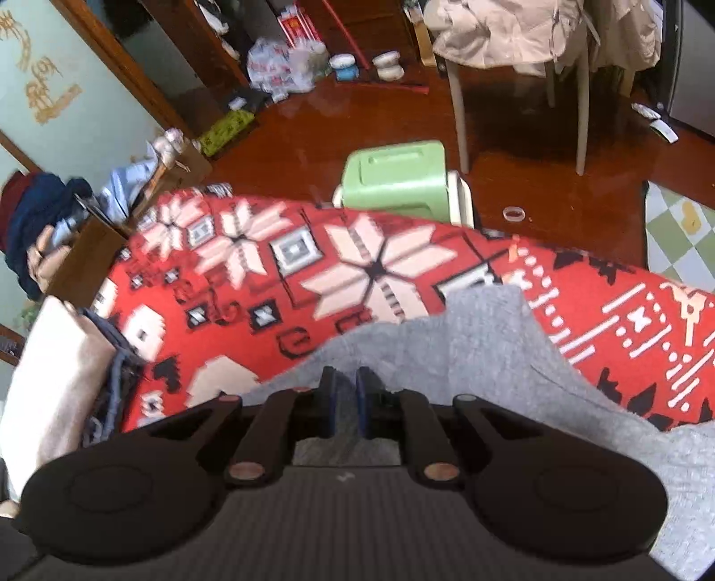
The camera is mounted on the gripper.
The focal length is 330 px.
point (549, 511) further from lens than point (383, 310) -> No.
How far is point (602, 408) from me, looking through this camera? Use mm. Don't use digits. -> One hundred twenty-five millimetres.
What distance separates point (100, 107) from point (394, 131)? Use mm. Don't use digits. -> One thousand five hundred seventy-three millimetres.
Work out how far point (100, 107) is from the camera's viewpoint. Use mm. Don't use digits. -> One thousand two hundred eleven millimetres.
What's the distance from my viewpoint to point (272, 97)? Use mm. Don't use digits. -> One thousand five hundred eighty-nine millimetres.
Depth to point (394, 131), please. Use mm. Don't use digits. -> One thousand ninety-five millimetres.
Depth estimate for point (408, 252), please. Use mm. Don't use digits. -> Two hundred sixteen millimetres.
